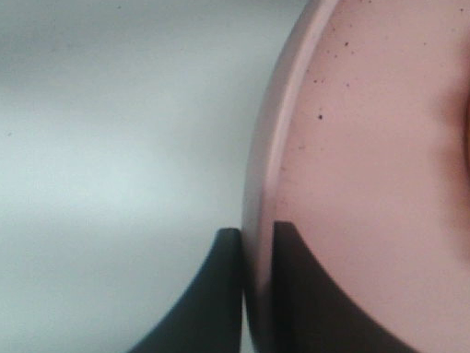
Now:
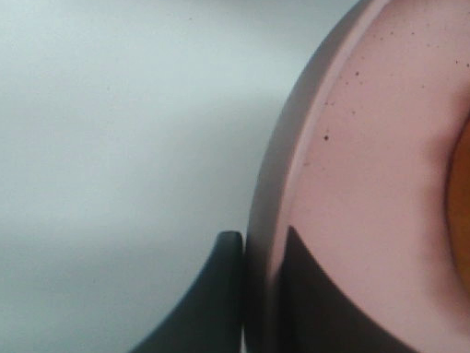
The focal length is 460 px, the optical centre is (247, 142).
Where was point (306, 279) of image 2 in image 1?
on the gripper
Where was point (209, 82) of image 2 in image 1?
[44, 193]
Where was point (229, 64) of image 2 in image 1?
[76, 168]
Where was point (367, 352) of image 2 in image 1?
on the gripper
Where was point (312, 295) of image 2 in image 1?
on the gripper
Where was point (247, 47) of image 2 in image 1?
[104, 142]
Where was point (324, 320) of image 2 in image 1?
on the gripper
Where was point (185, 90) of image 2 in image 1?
[5, 208]
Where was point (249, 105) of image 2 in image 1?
[108, 217]
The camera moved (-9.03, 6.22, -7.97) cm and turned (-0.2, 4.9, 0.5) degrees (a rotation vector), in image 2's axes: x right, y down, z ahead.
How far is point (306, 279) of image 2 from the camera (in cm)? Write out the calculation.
In image 1: it moves with the camera, so can't triangulate
Estimated depth ≈ 8.9 cm
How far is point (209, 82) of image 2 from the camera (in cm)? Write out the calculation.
In image 1: (44, 193)
Lens distortion: small
Without the rotation = (44, 193) rotated by (0.2, -4.9, -0.5) degrees = (-4, 196)
Parallax in x = -4 − 209 = -213 px
Pixels from centre = -4 − 247 = -251 px
Depth = (focal length × move right − pixels from centre × move ahead) ÷ parallax = (460 × (-9.03) − (-251) × (-7.97)) ÷ (-213) = (-4153.8 − 2000.47) ÷ (-213) = -6154.27 ÷ (-213) = 28.9 cm
